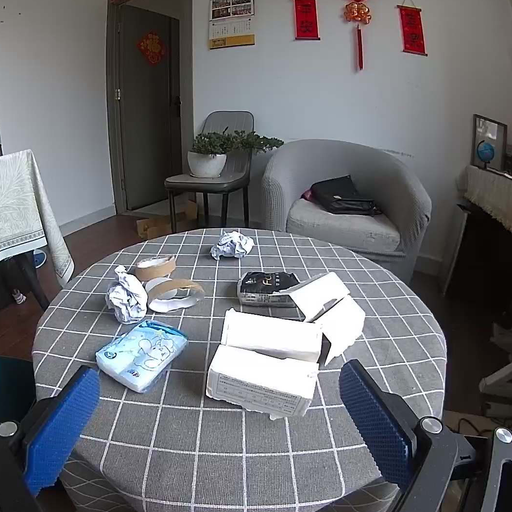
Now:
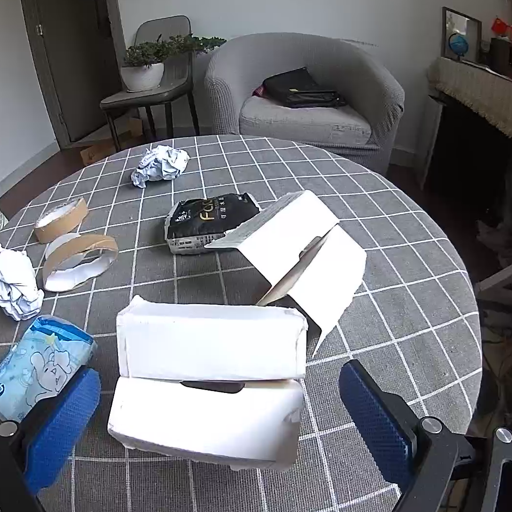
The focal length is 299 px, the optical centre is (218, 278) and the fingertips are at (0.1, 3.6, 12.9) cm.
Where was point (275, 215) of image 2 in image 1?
[311, 282]
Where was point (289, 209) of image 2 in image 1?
[319, 280]
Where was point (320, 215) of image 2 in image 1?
[339, 287]
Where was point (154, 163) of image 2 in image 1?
[230, 243]
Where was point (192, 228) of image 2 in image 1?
[257, 288]
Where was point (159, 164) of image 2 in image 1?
[233, 245]
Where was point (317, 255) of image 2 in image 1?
[334, 308]
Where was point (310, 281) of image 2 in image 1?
[328, 320]
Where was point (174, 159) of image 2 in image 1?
[244, 243]
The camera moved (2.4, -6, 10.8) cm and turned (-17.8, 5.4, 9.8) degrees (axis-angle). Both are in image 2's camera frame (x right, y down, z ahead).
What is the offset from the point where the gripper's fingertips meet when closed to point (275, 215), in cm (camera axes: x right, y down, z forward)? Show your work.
Match in image 1: (311, 282)
Lens distortion: small
Without the rotation = (311, 282) rotated by (17.8, -5.4, -9.8) degrees = (276, 174)
Parallax in y = 174 - 215 = -41 px
Pixels from centre = 174 - 278 = -104 px
Depth = (focal length * move down - pixels from centre * move ahead) / parallax = (299 * (-6) - (-104) * 10.8) / (-41) = (-1794 - (-1123.2)) / (-41) = -670.8 / (-41) = 16.4 cm
Right of the camera = (x - centre x) * depth / focal length = (275 - 218) * 16.4 / 299 = 3.1 cm
Down from the camera = (y - centre y) * depth / focal length = (215 - 278) * 16.4 / 299 = -3.5 cm
Offset = (right, down, depth) - fingertips = (3.1, -3.5, 16.4) - (0.1, 3.6, 12.9) = (3.0, -7.1, 3.5) cm
Between the fingers? no
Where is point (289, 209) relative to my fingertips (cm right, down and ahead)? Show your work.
Match in image 1: (319, 280)
Lens distortion: small
Without the rotation = (319, 280) rotated by (17.8, -5.4, -9.8) degrees = (284, 170)
Parallax in y = 170 - 209 = -39 px
Pixels from centre = 170 - 278 = -108 px
Depth = (focal length * move down - pixels from centre * move ahead) / parallax = (299 * (-6) - (-108) * 10.8) / (-39) = (-1794 - (-1166.4)) / (-39) = -627.6 / (-39) = 16.1 cm
Right of the camera: about 3.9 cm
Down from the camera: about -3.8 cm
Offset = (right, down, depth) - fingertips = (3.9, -3.8, 16.1) - (0.1, 3.6, 12.9) = (3.8, -7.4, 3.2) cm
Between the fingers? no
